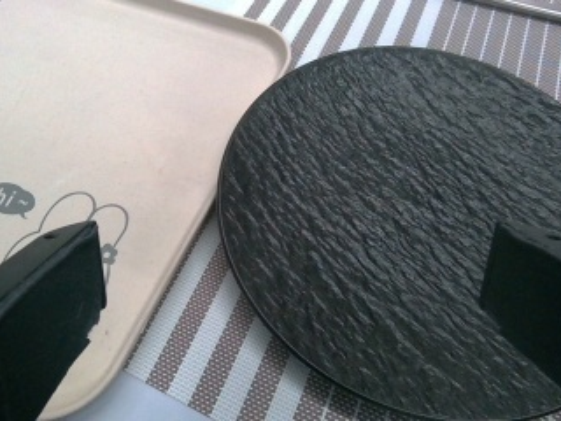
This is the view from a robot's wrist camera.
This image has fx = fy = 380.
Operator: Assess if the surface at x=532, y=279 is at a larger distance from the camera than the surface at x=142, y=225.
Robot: nope
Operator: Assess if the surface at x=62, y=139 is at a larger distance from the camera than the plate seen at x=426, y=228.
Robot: yep
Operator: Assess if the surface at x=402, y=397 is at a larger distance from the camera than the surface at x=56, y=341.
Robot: yep
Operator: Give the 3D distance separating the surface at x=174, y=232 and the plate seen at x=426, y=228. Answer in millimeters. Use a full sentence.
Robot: In the real scene, the surface at x=174, y=232 and the plate seen at x=426, y=228 are separated by 133 mm, point to point.
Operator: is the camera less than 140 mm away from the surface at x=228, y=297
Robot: nope
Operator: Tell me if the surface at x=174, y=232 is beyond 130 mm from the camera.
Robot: yep
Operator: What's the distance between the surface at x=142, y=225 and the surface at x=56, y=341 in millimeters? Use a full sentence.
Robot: As the crow flies, the surface at x=142, y=225 to the surface at x=56, y=341 is 143 mm.
